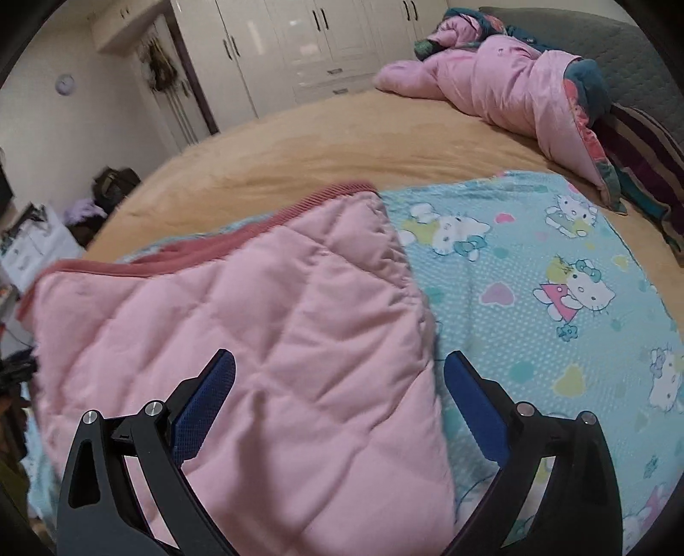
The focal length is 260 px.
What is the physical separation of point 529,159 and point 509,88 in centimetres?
18.2

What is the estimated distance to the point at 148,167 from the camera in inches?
85.00

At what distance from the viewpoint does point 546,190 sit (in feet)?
1.01

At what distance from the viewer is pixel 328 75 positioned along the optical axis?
5.864ft

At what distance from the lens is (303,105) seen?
1.21 m

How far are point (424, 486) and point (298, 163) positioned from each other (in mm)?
597

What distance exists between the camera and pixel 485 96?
0.47 meters

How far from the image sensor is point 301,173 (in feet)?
1.63

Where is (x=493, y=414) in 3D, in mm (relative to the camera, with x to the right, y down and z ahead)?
(49, 42, 65)

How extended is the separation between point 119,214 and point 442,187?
1.17 metres

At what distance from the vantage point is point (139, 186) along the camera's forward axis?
100.6cm

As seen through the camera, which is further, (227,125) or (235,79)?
(227,125)

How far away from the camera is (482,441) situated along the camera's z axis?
6.8cm

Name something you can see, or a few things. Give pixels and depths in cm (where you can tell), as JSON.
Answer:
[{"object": "blue cat-print blanket", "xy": [535, 278], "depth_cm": 22.3}, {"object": "jacket", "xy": [257, 321]}, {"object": "crumpled pink duvet", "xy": [492, 73]}]

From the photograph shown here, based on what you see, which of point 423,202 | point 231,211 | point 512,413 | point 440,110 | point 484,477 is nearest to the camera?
point 512,413

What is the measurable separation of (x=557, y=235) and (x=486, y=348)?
205 mm

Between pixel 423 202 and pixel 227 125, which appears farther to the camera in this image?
pixel 227 125

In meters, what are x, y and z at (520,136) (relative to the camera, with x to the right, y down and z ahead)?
(0.464, -0.373, 0.480)
